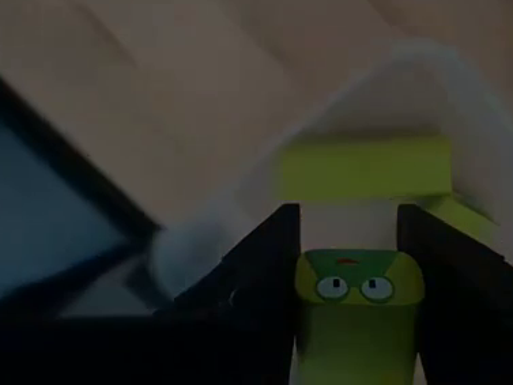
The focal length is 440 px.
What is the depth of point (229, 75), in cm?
19.6
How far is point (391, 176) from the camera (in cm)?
17.2
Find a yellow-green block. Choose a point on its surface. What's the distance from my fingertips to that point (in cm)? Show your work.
Where the fingertips would meet: pixel (351, 218), depth ≈ 10.9 cm
Yellow-green block: pixel (336, 169), depth ≈ 17.5 cm
Ahead = object depth - fingertip depth = 17.5 - 10.9 = 6.6 cm
Right of the fingertips ≈ 0.1 cm
Down from the fingertips ≈ -0.8 cm
Total distance = √(ahead² + right² + down²) = √(6.6² + 0.1² + (-0.8)²) = 6.6 cm
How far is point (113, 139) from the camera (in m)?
0.21
